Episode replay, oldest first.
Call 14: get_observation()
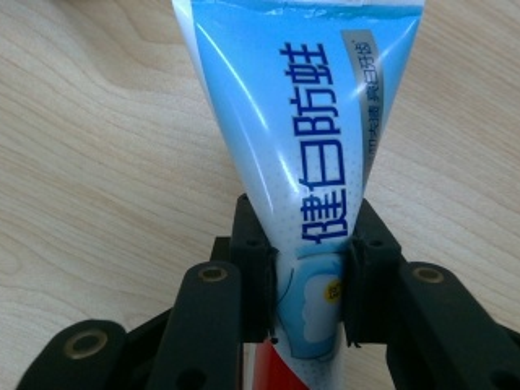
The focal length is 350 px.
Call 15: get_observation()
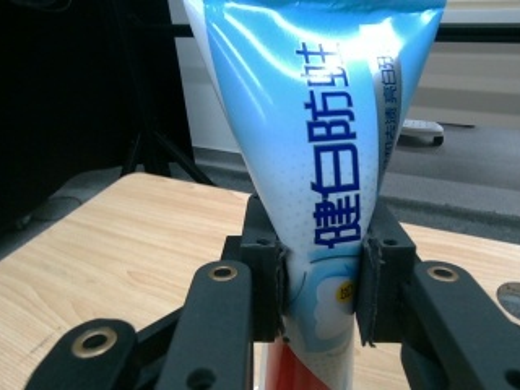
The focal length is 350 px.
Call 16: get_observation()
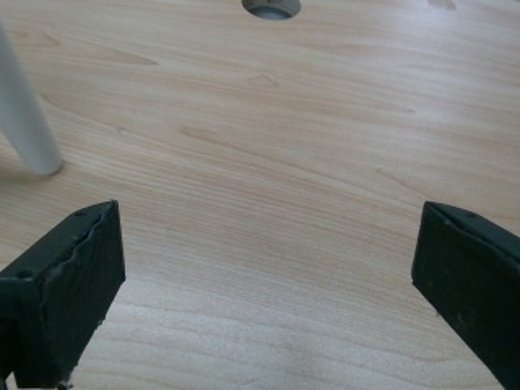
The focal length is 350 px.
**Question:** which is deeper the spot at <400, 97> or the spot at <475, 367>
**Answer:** The spot at <400, 97>

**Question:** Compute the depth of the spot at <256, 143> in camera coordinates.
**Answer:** 209 mm

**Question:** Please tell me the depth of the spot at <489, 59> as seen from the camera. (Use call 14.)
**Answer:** 163 mm

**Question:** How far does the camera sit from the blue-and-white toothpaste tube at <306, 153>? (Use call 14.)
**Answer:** 74 mm

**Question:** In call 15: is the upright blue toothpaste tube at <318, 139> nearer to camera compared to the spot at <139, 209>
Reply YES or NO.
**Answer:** YES

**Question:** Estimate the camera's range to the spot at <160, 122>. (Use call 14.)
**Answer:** 162 mm

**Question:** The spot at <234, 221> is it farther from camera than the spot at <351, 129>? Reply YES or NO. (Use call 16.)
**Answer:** NO

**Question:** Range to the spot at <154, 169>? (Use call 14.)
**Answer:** 161 mm

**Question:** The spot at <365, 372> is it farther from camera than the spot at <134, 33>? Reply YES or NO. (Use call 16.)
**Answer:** NO

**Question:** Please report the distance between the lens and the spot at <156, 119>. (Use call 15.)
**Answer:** 1556 mm

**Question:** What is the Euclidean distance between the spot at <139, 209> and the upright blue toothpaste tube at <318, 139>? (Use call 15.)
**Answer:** 463 mm

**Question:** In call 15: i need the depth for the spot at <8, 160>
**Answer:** 1263 mm

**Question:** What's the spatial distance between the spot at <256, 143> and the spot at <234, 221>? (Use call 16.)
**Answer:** 54 mm

